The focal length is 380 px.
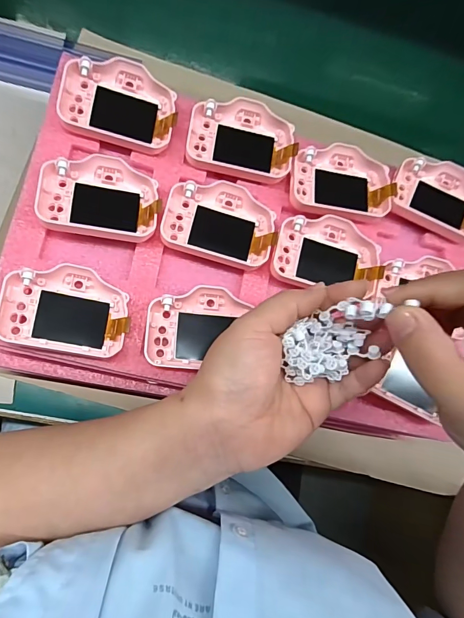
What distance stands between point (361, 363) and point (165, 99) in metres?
0.249

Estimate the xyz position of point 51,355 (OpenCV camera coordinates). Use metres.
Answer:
(-0.128, 0.034, 0.253)

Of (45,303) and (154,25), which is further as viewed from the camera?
(154,25)

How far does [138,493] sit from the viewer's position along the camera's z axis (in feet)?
0.631

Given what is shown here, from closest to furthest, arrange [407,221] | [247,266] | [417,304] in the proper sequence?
[417,304], [247,266], [407,221]

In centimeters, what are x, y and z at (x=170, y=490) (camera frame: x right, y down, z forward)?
(-3.5, 10.3, 20.0)

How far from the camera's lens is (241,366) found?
0.203 metres

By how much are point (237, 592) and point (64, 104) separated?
1.141ft

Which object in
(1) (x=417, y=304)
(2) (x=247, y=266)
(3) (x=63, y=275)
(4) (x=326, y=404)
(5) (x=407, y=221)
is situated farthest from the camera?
(5) (x=407, y=221)

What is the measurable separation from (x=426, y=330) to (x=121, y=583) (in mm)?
190

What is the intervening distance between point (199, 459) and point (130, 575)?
66 mm

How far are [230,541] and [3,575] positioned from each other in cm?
12.3

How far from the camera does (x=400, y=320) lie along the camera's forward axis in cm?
19.7

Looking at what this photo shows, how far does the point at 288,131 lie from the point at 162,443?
0.268 meters

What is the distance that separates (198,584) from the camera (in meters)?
0.196

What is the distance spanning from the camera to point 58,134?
0.959 feet

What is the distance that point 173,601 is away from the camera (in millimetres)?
171

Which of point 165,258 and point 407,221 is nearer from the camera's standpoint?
point 165,258

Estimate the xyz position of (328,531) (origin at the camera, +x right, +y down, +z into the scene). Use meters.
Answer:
(0.134, 0.317, 0.518)

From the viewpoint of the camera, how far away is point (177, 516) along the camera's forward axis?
0.218m

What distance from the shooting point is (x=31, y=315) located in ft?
0.826

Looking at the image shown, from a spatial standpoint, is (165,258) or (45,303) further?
(165,258)

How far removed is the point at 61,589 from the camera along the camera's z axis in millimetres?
154
